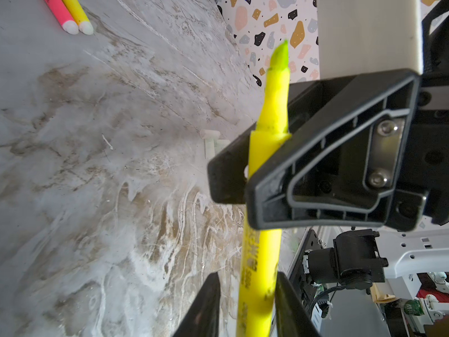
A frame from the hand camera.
Prompt: After spinning the image a full circle, would the pink pen at pixel column 59, row 13 lie left or right of centre?
Response: Left

Prompt: In which direction, rightward or leftward from the camera, would a sideways sweep of the pink pen at pixel column 59, row 13 bring it into contact with the held yellow pen at pixel column 259, row 263?
Response: Rightward

